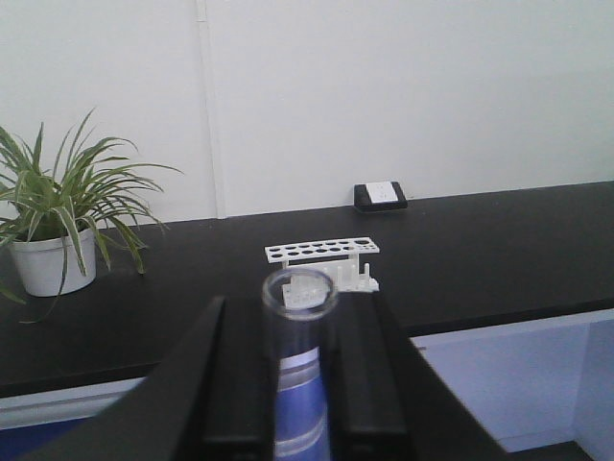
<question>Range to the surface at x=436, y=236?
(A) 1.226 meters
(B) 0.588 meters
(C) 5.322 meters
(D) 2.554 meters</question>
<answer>A</answer>
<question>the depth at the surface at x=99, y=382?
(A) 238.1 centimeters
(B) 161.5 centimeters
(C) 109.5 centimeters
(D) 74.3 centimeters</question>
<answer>D</answer>
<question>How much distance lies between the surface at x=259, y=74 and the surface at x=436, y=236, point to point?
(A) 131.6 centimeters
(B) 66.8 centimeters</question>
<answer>B</answer>
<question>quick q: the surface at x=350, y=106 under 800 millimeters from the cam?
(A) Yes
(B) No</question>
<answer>B</answer>
